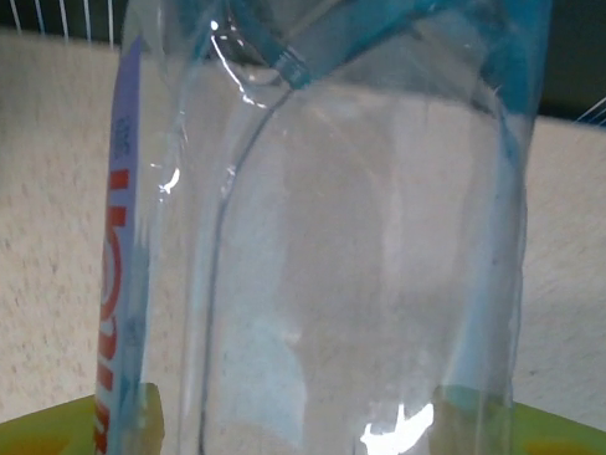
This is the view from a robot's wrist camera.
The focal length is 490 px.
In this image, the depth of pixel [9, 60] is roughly 0.39m.
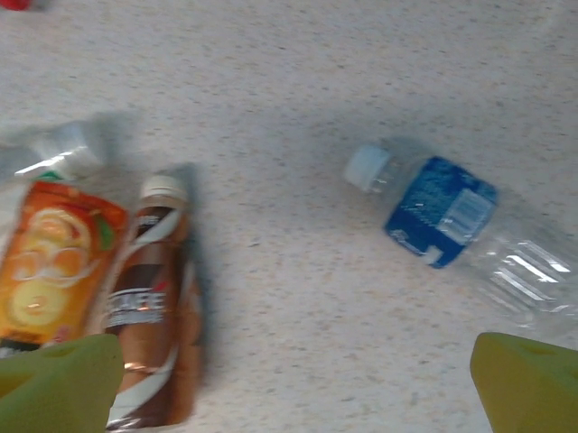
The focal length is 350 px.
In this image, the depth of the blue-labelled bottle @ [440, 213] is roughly 0.21m.
